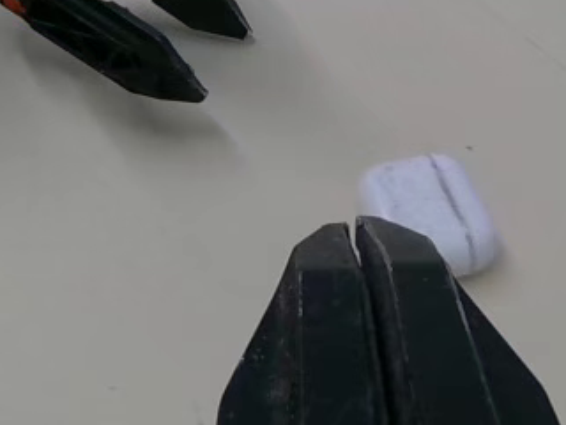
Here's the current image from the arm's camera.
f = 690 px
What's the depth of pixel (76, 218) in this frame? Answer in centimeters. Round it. Approximately 28 centimeters
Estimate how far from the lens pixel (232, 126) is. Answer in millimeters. Approximately 306 millimeters
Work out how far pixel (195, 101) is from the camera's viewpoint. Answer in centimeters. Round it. Approximately 29 centimeters
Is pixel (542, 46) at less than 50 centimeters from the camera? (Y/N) Y
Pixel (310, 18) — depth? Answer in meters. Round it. Approximately 0.36 meters
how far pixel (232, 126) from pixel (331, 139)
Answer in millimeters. Approximately 44 millimeters
